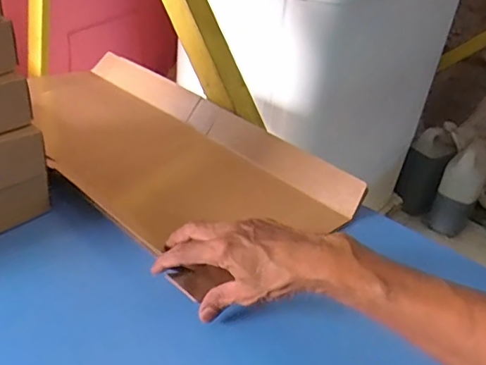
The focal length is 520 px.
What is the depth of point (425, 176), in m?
1.718
